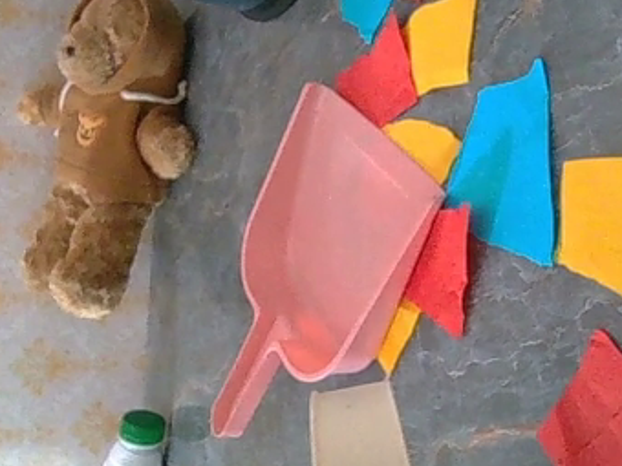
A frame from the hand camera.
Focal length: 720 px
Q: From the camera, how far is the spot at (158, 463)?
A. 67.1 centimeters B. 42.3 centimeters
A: A
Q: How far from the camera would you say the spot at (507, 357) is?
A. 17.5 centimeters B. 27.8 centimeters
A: B
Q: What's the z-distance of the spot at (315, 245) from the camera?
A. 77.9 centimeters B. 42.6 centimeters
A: B
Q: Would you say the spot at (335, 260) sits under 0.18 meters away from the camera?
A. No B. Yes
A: A
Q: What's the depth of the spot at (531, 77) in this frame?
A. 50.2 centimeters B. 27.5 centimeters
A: B
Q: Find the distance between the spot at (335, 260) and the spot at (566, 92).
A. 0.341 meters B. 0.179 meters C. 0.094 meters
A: B
